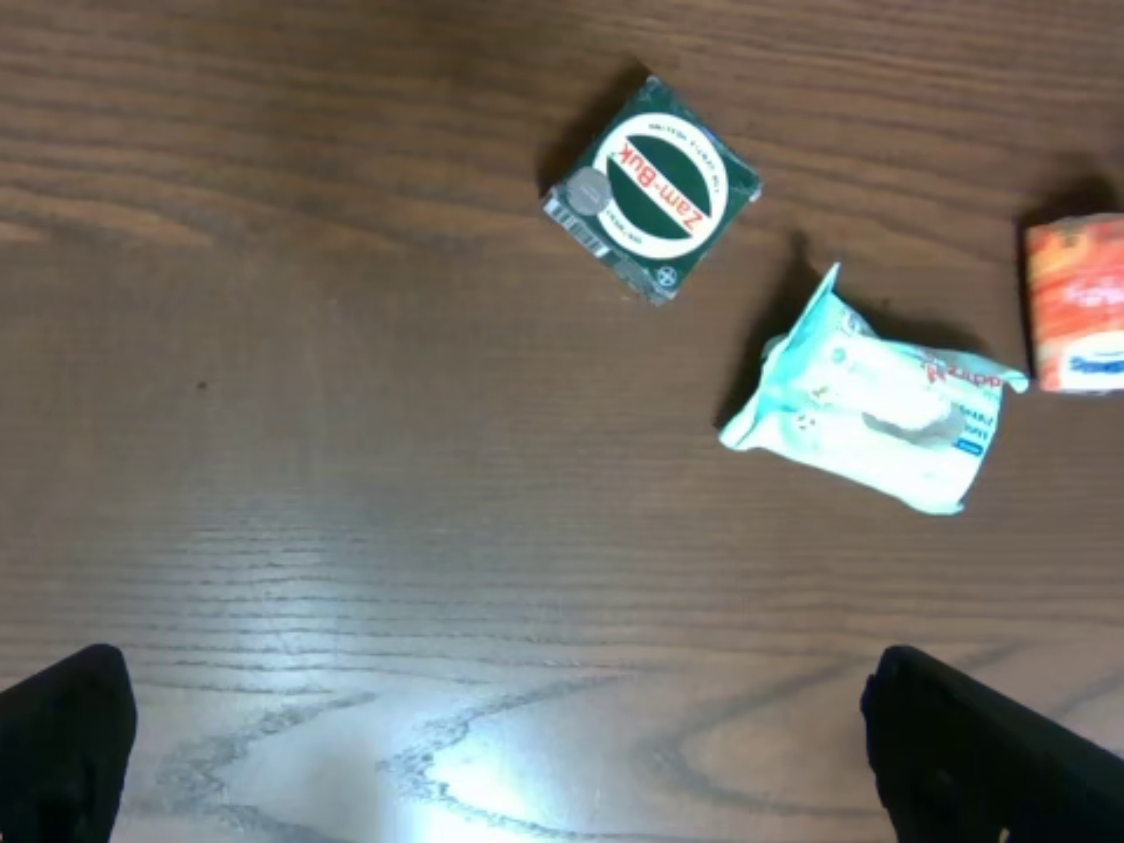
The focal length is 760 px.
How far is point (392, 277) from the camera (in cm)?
30.7
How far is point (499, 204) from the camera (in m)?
0.312
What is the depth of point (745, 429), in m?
0.317
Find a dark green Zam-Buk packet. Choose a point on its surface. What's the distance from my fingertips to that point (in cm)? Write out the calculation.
Where the fingertips would meet: at (485, 692), depth ~ 9.5 cm
Dark green Zam-Buk packet: at (645, 202), depth ~ 29.7 cm
Ahead = object depth - fingertip depth = 29.7 - 9.5 = 20.2 cm
Right of the fingertips ~ 6.0 cm
Down from the fingertips ~ -12.0 cm
Total distance = sqrt(ahead**2 + right**2 + down**2) = sqrt(20.2**2 + 6.0**2 + (-12.0)**2) = 24.2 cm
